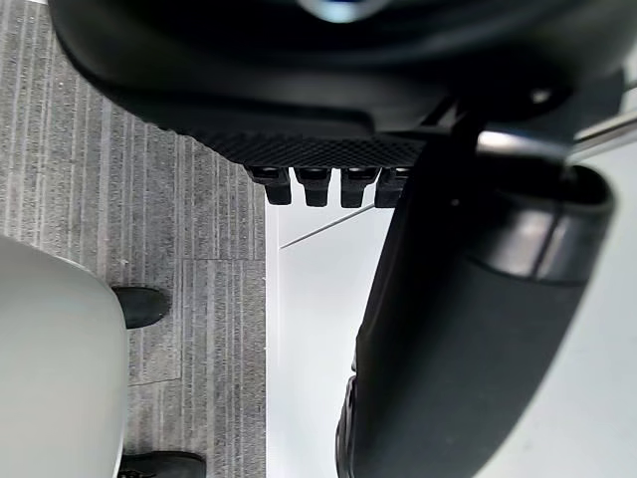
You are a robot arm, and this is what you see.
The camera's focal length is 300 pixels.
For this image, determine the depth of the spot at <66, 101>.
49.9 cm
For this image, determine the depth of the spot at <531, 269>.
3.9 cm
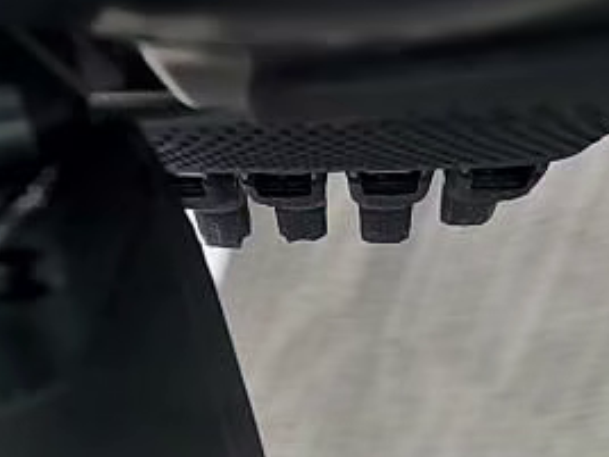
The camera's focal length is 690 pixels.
For this image, determine the depth of the spot at <248, 92>.
6.3 cm
For this image, determine the depth of the spot at <301, 392>.
88.6 cm
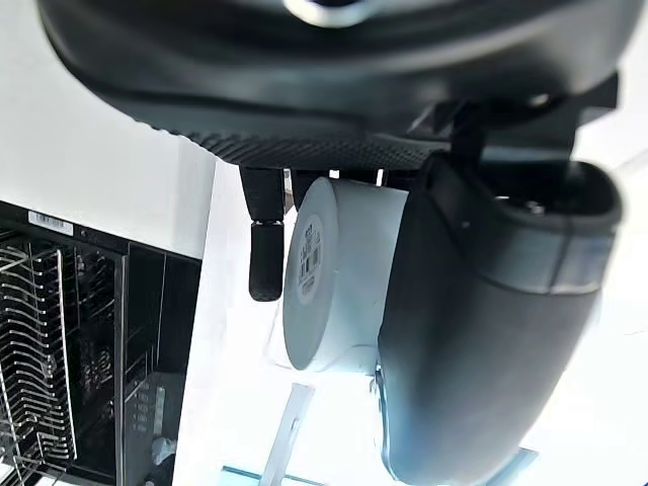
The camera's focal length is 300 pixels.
For this image, determine the depth of the spot at <496, 257>.
4.2 cm
For this image, determine the depth of the spot at <125, 309>.
39.3 cm
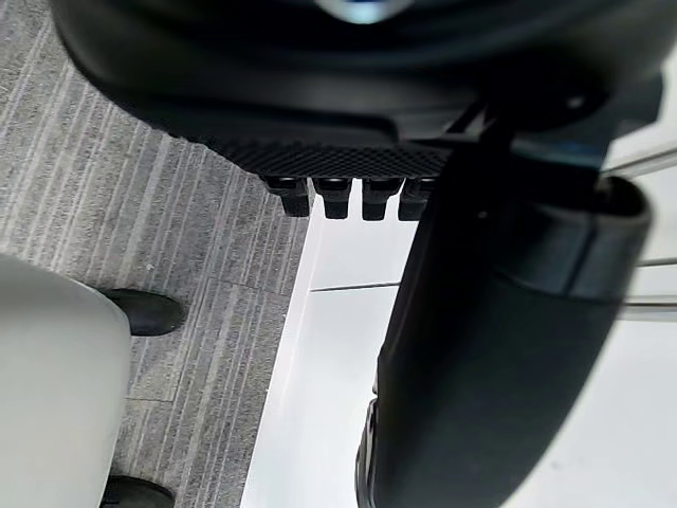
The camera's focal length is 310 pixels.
For this image, determine the depth of the spot at <119, 464>.
49.2 cm
For this image, determine the depth of the spot at <90, 266>.
49.0 cm
